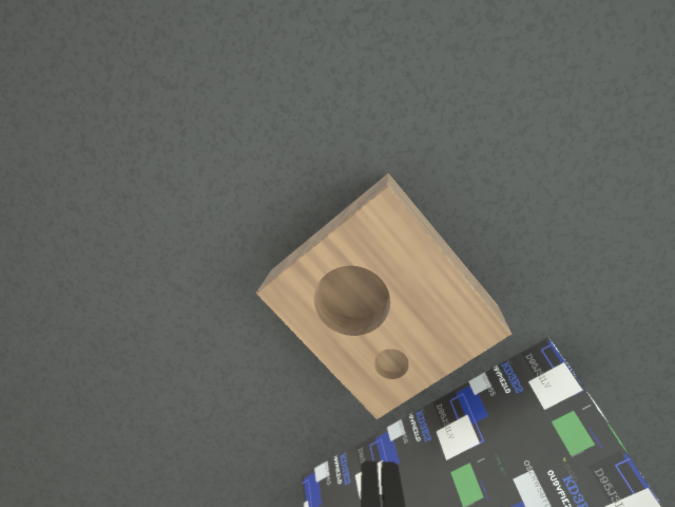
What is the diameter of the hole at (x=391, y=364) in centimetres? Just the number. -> 1.5
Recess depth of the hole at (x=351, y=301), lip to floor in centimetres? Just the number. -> 1.7
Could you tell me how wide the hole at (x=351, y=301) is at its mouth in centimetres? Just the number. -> 3.3
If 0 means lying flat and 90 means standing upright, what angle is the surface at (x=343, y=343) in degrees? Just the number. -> 0
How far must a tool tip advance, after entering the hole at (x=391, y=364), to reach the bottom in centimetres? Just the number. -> 0.5
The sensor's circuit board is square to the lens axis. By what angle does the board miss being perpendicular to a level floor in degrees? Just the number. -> 70
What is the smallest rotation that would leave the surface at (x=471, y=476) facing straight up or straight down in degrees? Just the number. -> 65
